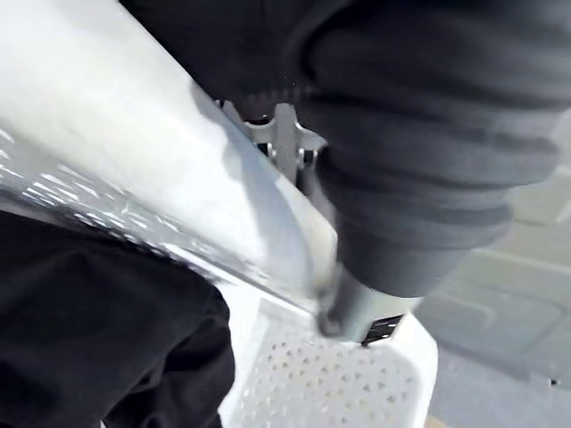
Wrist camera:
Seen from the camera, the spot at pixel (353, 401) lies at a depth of 0.22 m.
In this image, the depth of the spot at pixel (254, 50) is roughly 0.08 m.
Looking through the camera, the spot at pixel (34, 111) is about 0.06 m away.
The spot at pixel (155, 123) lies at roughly 0.07 m from the camera.
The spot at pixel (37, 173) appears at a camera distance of 0.08 m.
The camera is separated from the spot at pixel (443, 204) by 0.06 m.
